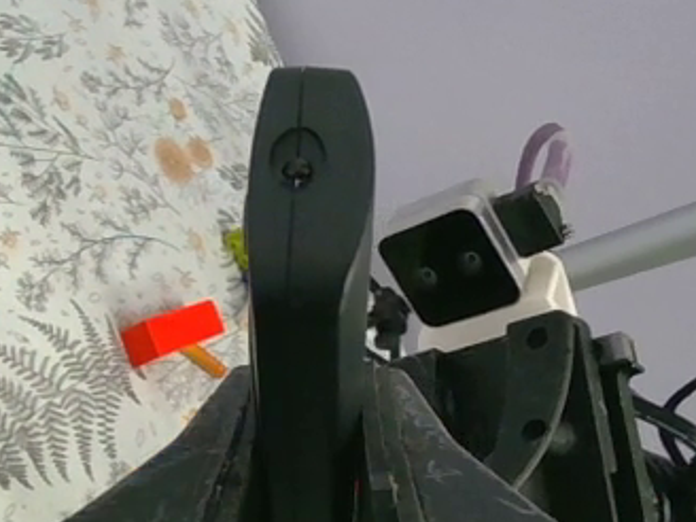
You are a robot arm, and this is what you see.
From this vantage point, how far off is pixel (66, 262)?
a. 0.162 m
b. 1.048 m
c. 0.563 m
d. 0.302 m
c

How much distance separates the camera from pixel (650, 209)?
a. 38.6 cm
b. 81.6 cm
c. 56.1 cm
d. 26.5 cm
b

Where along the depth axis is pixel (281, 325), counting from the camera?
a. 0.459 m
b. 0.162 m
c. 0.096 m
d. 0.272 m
c

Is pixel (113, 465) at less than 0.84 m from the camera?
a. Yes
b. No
a

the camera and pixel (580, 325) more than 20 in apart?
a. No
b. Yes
a

